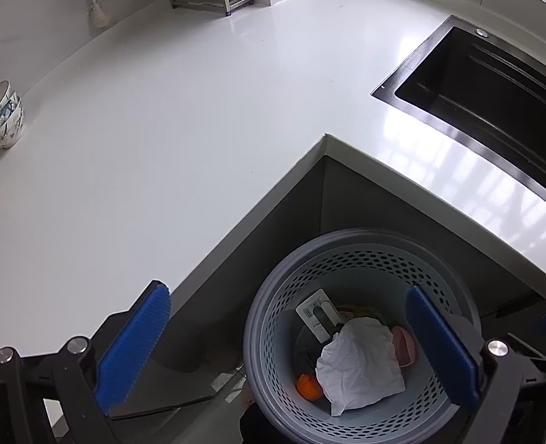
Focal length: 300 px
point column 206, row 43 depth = 45.1 cm
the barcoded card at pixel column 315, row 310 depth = 43.7 cm
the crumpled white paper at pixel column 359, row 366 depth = 39.4 cm
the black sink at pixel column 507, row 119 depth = 50.1 cm
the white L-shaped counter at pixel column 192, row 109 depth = 36.3 cm
